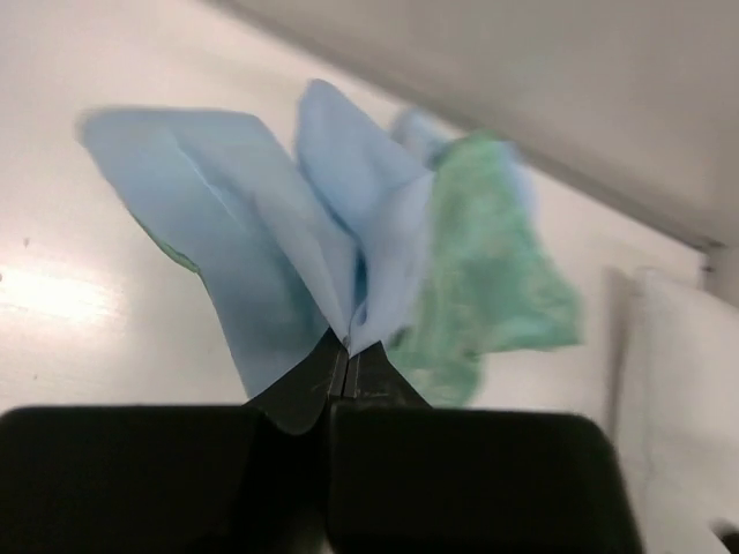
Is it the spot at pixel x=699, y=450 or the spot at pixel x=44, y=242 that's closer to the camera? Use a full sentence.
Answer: The spot at pixel x=699, y=450 and the spot at pixel x=44, y=242 differ in depth, and the closer of them is the spot at pixel x=44, y=242.
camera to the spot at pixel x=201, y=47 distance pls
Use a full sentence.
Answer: The camera depth at the spot at pixel x=201, y=47 is 16.5 inches.
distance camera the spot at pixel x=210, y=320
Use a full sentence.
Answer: From where the picture was taken, the spot at pixel x=210, y=320 is about 16.3 inches away.
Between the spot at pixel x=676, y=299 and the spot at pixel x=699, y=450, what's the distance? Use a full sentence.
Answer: The direct distance between the spot at pixel x=676, y=299 and the spot at pixel x=699, y=450 works out to 7.2 inches.
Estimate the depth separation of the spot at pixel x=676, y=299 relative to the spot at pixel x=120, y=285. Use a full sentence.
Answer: The front-to-back separation from the spot at pixel x=120, y=285 back to the spot at pixel x=676, y=299 is 7.3 inches.
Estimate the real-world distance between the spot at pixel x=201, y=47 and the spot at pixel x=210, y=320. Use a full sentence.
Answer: A straight line from the spot at pixel x=201, y=47 to the spot at pixel x=210, y=320 would be 10.0 inches long.
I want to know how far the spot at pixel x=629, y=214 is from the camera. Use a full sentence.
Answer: The camera depth at the spot at pixel x=629, y=214 is 27.6 inches.
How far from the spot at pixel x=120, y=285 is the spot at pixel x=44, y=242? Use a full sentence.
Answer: Going straight from the spot at pixel x=44, y=242 to the spot at pixel x=120, y=285 covers 2.5 inches.
